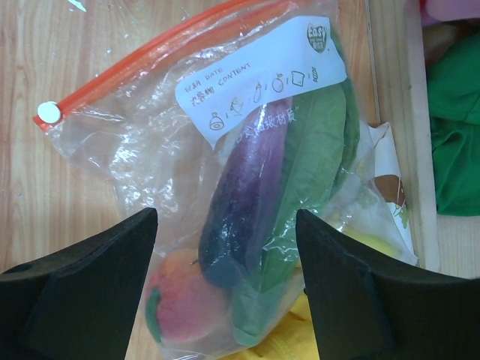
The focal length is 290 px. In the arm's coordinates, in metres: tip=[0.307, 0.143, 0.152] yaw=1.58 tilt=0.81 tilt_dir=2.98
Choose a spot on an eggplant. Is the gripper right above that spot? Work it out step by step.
Eggplant: at (245, 200)
Where the gripper would land: (215, 201)
Error right in the picture: about 0.019 m
Error up in the picture: about 0.002 m
Picture right, in the arm's axes = (cos(yaw), sin(yaw)) = (cos(1.58), sin(1.58)) = (-0.009, 1.000)
Picture up, in the arm's axes = (-sin(yaw), cos(yaw)) = (-1.000, -0.009)
Move = error right * picture right + error up * picture up = 0.019 * (-0.009, 1.000) + 0.002 * (-1.000, -0.009) = (-0.002, 0.019) m
Target = tip + move = (0.307, 0.143) + (-0.002, 0.019) = (0.305, 0.162) m
Distance to move = sqrt((-0.002)^2 + 0.019^2) = 0.019 m
Lined up (within 0.02 m)? 0.019 < 0.02, so yes
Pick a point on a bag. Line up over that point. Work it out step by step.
Bag: at (227, 127)
Where the gripper would land: (215, 201)
Error right in the picture: about 0.009 m
Error up in the picture: about 0.052 m
Picture right, in the arm's axes = (cos(yaw), sin(yaw)) = (cos(1.58), sin(1.58)) = (-0.009, 1.000)
Picture up, in the arm's axes = (-sin(yaw), cos(yaw)) = (-1.000, -0.009)
Move = error right * picture right + error up * picture up = 0.009 * (-0.009, 1.000) + 0.052 * (-1.000, -0.009) = (-0.052, 0.009) m
Target = tip + move = (0.307, 0.143) + (-0.052, 0.009) = (0.255, 0.152) m
Distance to move = sqrt((-0.052)^2 + 0.009^2) = 0.053 m
Lined up to begin with (within 0.02 m)? 0.053 >= 0.02, so no
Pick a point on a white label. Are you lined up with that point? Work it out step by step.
White label: at (295, 60)
Where the gripper would land: (215, 201)
Error right in the picture: about 0.054 m
Error up in the picture: about 0.096 m
Picture right, in the arm's axes = (cos(yaw), sin(yaw)) = (cos(1.58), sin(1.58)) = (-0.009, 1.000)
Picture up, in the arm's axes = (-sin(yaw), cos(yaw)) = (-1.000, -0.009)
Move = error right * picture right + error up * picture up = 0.054 * (-0.009, 1.000) + 0.096 * (-1.000, -0.009) = (-0.096, 0.053) m
Target = tip + move = (0.307, 0.143) + (-0.096, 0.053) = (0.211, 0.196) m
Distance to move = sqrt((-0.096)^2 + 0.053^2) = 0.110 m
Lined up (within 0.02 m)? 0.110 >= 0.02, so no
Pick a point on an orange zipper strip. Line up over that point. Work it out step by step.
Orange zipper strip: at (145, 56)
Where the gripper would land: (215, 201)
Error right in the picture: about -0.046 m
Error up in the picture: about 0.100 m
Picture right, in the arm's axes = (cos(yaw), sin(yaw)) = (cos(1.58), sin(1.58)) = (-0.009, 1.000)
Picture up, in the arm's axes = (-sin(yaw), cos(yaw)) = (-1.000, -0.009)
Move = error right * picture right + error up * picture up = -0.046 * (-0.009, 1.000) + 0.100 * (-1.000, -0.009) = (-0.100, -0.047) m
Target = tip + move = (0.307, 0.143) + (-0.100, -0.047) = (0.207, 0.096) m
Distance to move = sqrt((-0.100)^2 + (-0.047)^2) = 0.110 m
Lined up to begin with (within 0.02 m)? 0.110 >= 0.02, so no
